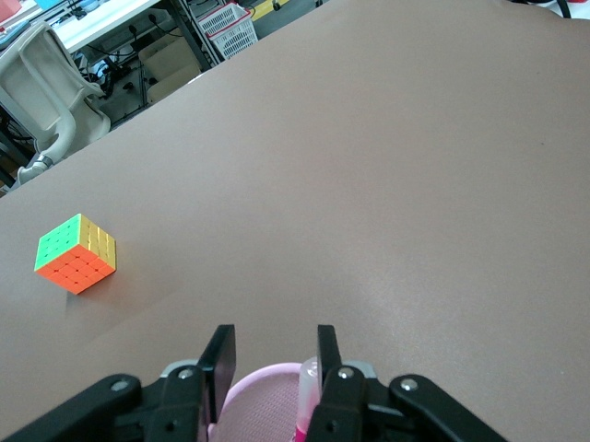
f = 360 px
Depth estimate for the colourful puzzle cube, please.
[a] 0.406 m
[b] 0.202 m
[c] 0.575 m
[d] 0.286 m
[a]
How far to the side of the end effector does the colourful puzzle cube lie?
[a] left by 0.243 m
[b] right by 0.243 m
[a]
